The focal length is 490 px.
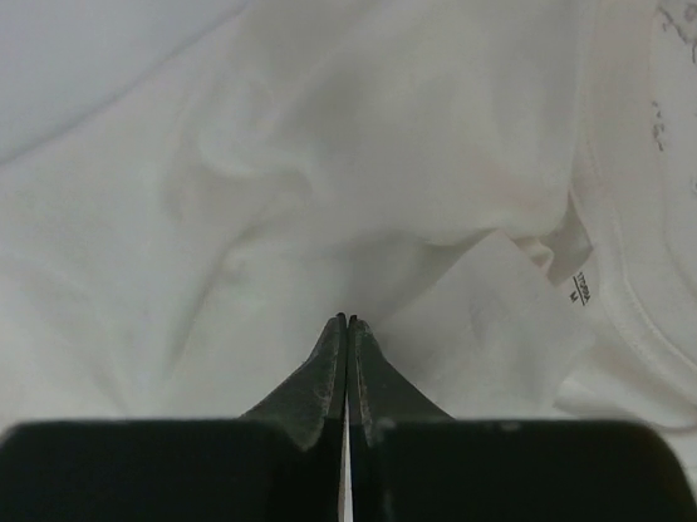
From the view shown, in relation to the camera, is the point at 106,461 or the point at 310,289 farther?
the point at 310,289

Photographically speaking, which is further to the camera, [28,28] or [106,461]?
[28,28]

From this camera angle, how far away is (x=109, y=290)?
0.168 m

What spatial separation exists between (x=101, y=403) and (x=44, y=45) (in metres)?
0.121

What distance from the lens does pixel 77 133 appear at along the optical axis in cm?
15.8

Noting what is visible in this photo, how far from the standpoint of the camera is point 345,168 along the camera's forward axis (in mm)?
152

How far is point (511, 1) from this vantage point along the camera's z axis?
14.1cm

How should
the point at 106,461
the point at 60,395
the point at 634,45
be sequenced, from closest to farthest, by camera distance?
the point at 106,461 < the point at 634,45 < the point at 60,395

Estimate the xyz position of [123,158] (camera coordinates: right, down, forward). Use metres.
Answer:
(-0.073, -0.033, 0.159)

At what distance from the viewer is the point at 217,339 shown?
0.168 meters

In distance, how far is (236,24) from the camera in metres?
0.148

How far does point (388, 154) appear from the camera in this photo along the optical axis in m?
0.152

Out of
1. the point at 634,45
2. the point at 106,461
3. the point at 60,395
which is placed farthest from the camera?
the point at 60,395

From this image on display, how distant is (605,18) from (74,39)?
0.162 metres

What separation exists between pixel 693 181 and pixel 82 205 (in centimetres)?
19.6

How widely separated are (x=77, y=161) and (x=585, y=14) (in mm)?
163

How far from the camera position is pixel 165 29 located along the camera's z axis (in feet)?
0.494

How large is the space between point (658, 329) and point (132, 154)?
182mm

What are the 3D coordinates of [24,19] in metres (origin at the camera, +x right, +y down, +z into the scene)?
(-0.101, -0.075, 0.152)

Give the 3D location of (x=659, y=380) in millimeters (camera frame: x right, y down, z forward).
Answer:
(106, 41, 163)

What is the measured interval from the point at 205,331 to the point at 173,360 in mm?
16

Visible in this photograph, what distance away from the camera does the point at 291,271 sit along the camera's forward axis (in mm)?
160
